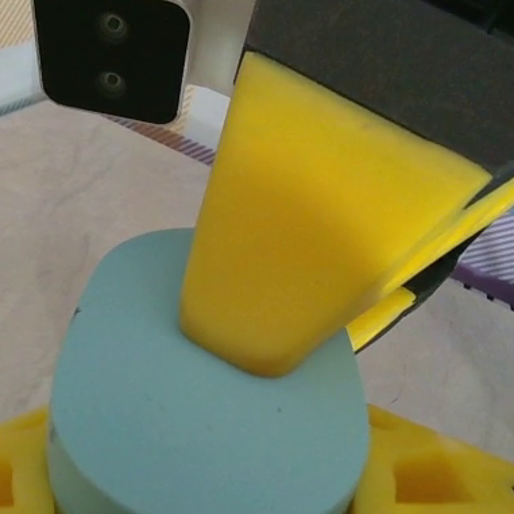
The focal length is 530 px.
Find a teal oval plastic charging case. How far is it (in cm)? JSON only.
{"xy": [186, 453], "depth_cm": 5.6}
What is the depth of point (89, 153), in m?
0.70
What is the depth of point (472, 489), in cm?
6.3
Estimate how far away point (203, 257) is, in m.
0.07
